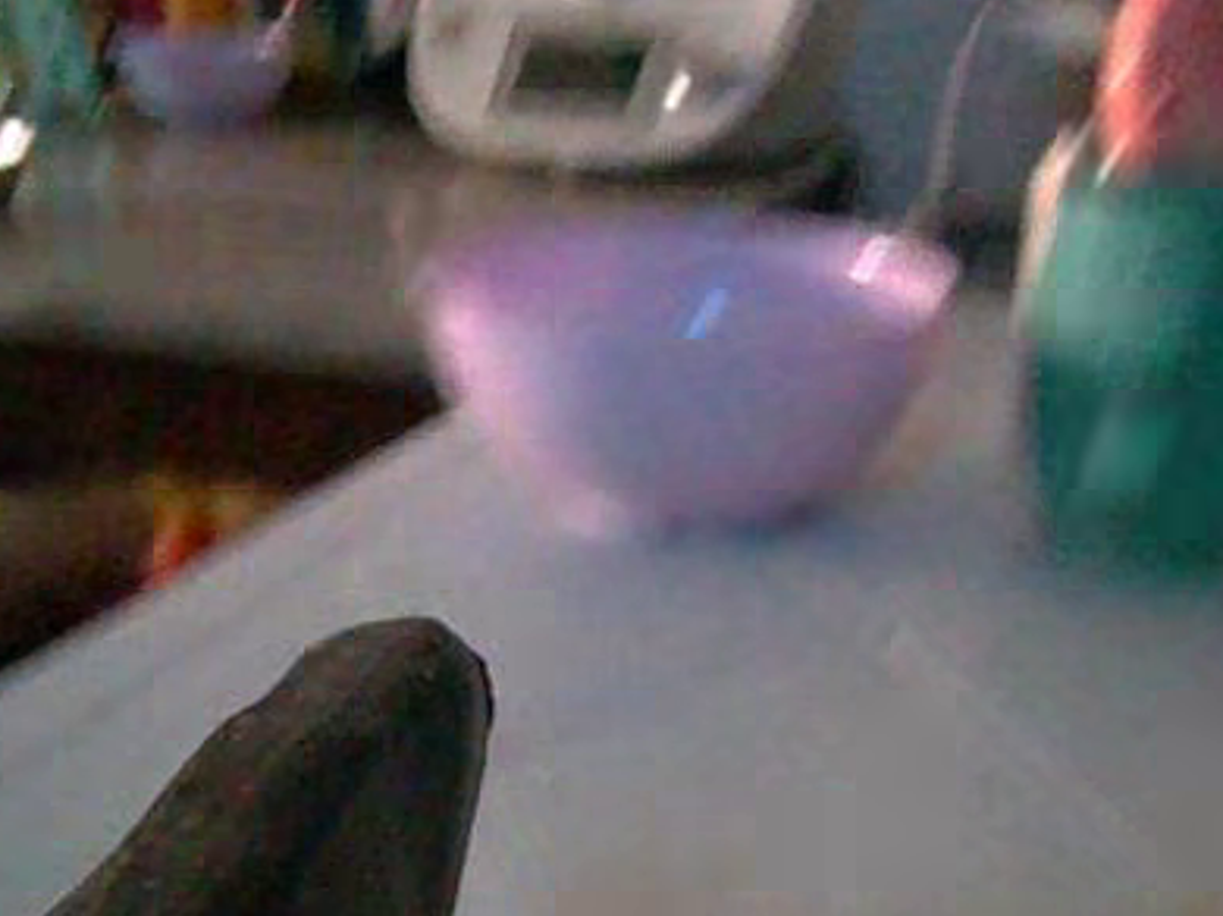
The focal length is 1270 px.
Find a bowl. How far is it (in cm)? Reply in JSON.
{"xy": [625, 421], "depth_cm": 30.3}
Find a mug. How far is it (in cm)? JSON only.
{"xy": [1190, 308], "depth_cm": 27.9}
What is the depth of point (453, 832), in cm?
9.5
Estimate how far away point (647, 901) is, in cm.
20.5
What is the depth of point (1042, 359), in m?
0.310
